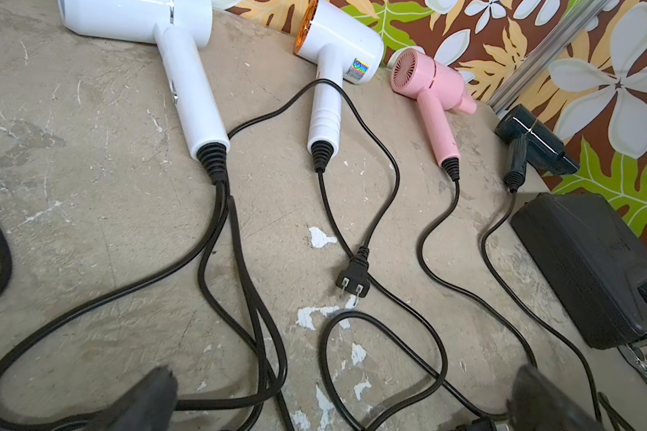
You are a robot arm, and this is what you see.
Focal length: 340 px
Where does the small black plug at [353, 278] sit laterally compared with the fingertips? 0.4 cm to the right
Need depth of the small black plug at [353, 278] from the camera. 28.7 cm
